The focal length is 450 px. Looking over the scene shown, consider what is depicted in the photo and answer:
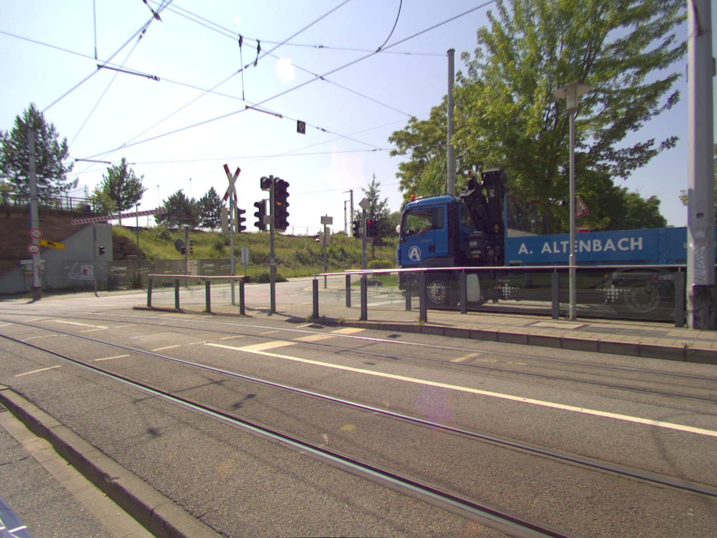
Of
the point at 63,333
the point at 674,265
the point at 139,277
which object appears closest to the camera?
the point at 674,265

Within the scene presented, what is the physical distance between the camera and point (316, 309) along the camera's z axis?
1295 cm

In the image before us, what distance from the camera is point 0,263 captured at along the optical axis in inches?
1112

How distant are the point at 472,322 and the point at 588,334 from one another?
2.26 m

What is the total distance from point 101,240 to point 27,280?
5.71 metres

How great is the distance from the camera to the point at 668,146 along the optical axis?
13.0 metres

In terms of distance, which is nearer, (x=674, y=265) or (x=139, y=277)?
(x=674, y=265)

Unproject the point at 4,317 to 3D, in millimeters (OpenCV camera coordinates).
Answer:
(-11773, 1564, 14300)

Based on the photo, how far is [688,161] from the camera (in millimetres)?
7617

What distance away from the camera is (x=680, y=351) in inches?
236

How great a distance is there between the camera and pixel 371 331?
30.0ft

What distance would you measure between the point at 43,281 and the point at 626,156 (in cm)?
3435

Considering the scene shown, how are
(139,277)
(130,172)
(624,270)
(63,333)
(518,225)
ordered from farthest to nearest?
(130,172)
(139,277)
(518,225)
(63,333)
(624,270)

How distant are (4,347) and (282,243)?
5976 centimetres

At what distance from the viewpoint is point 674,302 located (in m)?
8.77

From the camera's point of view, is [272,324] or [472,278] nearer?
[272,324]

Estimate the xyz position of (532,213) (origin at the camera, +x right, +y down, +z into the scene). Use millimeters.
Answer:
(4651, -1440, 12256)

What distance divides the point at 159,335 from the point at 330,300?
343 inches

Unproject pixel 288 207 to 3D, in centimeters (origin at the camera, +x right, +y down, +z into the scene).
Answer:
(-196, -166, 1234)

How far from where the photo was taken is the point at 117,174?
163ft

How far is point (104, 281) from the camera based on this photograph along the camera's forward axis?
110 ft

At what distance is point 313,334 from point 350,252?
200ft

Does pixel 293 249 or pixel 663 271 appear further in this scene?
pixel 293 249
